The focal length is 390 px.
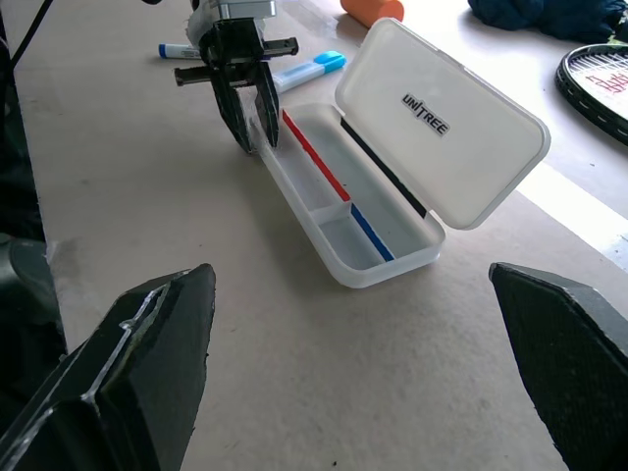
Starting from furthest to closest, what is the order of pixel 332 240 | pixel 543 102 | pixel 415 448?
pixel 543 102
pixel 332 240
pixel 415 448

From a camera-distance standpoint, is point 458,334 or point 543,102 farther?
point 543,102

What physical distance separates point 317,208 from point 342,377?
0.128 m

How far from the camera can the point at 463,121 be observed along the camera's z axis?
0.272 metres

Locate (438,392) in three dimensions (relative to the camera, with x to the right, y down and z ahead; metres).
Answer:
(0.071, 0.086, 0.211)

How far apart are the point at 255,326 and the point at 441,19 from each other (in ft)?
1.761

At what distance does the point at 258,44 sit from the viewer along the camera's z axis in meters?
0.301

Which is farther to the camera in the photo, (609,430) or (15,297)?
(15,297)

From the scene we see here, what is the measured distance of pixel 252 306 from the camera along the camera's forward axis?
0.783 ft

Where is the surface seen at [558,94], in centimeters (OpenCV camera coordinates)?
(28.8, -16.2, 44.0)

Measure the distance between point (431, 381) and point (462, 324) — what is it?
0.149 ft

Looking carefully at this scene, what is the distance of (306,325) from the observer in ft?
0.765

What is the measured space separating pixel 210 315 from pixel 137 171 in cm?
25.5

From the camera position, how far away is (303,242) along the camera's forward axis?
0.901 feet

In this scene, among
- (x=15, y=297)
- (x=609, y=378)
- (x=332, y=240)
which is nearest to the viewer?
(x=609, y=378)

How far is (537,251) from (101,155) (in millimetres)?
351

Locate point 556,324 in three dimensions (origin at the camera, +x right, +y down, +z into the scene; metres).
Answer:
(0.049, 0.017, 0.075)

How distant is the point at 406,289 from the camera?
255 millimetres

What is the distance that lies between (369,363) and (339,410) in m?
0.032

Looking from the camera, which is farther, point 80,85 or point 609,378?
point 80,85

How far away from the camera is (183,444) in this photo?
2.97 inches

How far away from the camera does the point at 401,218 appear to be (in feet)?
0.962

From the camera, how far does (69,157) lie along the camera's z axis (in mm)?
318
